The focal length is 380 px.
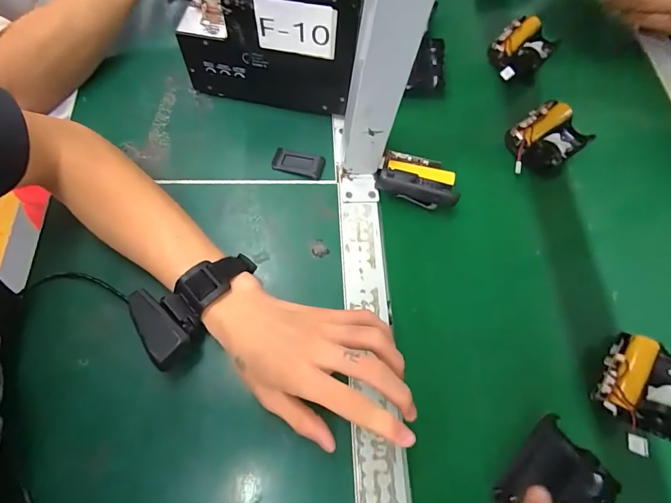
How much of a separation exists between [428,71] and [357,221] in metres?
0.23

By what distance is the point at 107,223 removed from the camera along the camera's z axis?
32.4 cm

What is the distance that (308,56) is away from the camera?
1.234 feet

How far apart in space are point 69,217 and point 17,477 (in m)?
0.22

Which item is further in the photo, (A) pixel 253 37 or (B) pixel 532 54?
(B) pixel 532 54

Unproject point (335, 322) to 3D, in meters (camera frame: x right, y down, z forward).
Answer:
(-0.001, 0.056, 0.305)

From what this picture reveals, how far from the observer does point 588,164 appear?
75.1 centimetres

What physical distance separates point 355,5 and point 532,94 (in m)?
0.31

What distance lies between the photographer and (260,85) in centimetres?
41.9

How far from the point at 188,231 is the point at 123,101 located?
0.22 metres

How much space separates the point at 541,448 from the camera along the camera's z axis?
295mm

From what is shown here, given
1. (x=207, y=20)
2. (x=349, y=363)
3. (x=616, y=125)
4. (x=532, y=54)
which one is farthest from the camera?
(x=616, y=125)

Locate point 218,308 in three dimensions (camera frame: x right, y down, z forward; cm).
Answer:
(-9.7, 4.7, 30.9)

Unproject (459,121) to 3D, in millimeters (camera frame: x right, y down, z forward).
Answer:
(171, -184, 543)

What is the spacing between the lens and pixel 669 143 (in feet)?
2.14

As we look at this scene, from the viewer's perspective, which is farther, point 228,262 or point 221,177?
point 221,177

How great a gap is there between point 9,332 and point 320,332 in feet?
0.90

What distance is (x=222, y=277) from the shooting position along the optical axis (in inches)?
12.63

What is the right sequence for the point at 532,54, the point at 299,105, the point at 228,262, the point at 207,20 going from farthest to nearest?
1. the point at 532,54
2. the point at 299,105
3. the point at 207,20
4. the point at 228,262

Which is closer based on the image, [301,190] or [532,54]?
[301,190]

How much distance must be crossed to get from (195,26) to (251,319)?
1.007 feet

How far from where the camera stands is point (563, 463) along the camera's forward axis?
292 millimetres

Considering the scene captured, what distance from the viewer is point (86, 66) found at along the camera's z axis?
440 millimetres
